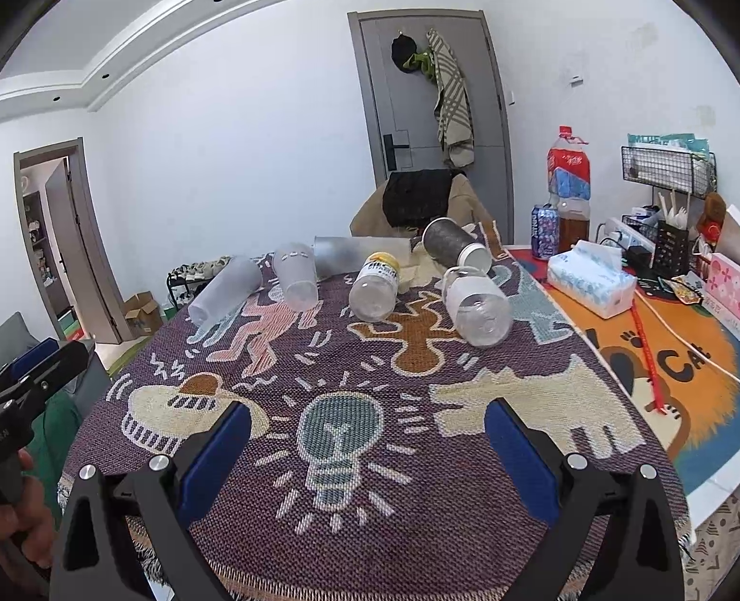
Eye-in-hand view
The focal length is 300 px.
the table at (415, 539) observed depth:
15 cm.
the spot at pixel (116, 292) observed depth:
205 cm.
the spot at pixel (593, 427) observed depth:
19 cm.
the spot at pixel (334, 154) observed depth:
171 cm.
